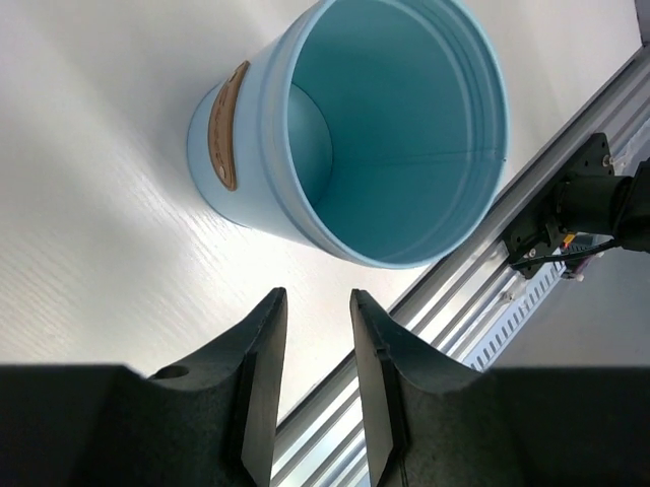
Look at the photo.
Operator: The point at column 297, row 440 vs the point at column 630, row 142, which is nearer the lens?
Robot: the point at column 297, row 440
